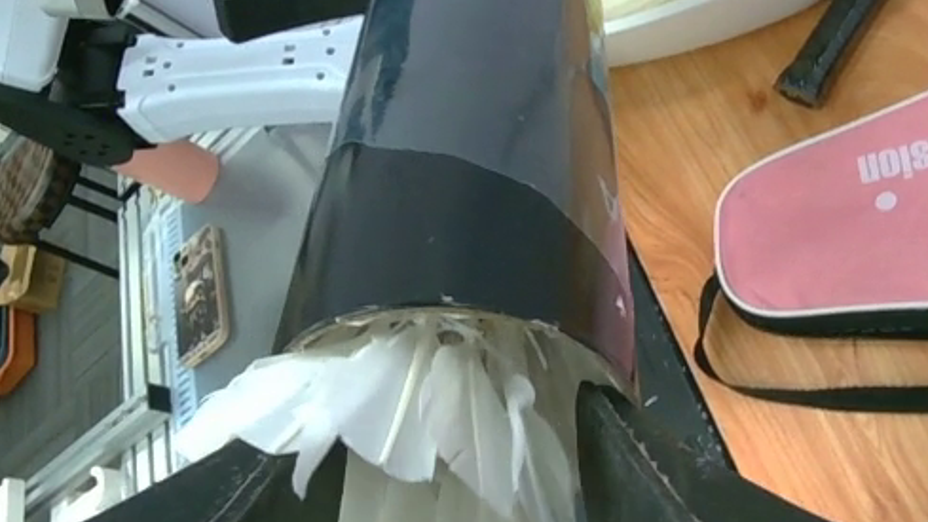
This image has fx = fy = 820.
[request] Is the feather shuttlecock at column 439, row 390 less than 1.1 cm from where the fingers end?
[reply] no
